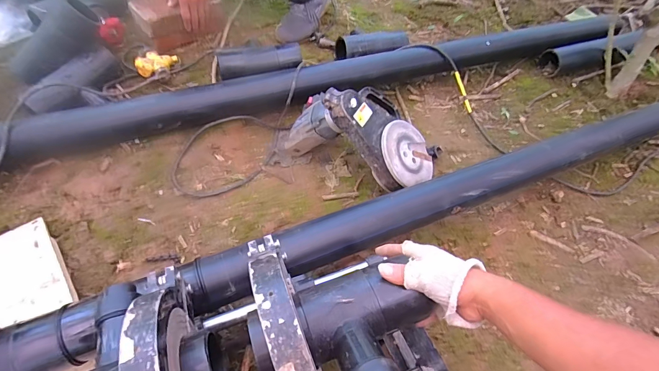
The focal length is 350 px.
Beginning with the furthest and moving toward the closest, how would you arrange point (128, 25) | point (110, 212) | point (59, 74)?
point (128, 25) → point (59, 74) → point (110, 212)

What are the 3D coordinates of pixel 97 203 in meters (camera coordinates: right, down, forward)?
(-0.502, 0.040, 0.753)

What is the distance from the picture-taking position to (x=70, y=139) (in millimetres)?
811

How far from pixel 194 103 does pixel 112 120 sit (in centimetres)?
19.8

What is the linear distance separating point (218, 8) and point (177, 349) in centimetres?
97.0

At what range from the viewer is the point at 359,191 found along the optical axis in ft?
2.803

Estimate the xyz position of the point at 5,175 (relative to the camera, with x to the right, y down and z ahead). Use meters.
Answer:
(-0.730, -0.022, 0.785)

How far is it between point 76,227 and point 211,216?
27.1 centimetres

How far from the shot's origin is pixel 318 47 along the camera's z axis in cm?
113.8

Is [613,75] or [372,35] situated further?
[613,75]

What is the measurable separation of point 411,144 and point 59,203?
791mm

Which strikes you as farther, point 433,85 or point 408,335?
point 433,85

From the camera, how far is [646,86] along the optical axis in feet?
3.778

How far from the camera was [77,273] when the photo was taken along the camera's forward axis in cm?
68.6

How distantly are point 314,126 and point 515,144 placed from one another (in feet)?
2.028

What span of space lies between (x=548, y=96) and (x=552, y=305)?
1.004 meters

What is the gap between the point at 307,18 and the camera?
1.113 meters

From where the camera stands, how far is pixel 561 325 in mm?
342

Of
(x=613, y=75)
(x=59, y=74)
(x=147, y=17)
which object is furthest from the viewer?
(x=613, y=75)

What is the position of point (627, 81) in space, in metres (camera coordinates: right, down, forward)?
(0.982, -0.342, 1.146)

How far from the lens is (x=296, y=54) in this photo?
0.960 metres

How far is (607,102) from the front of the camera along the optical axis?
113.0 cm

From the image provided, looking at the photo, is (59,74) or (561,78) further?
(561,78)
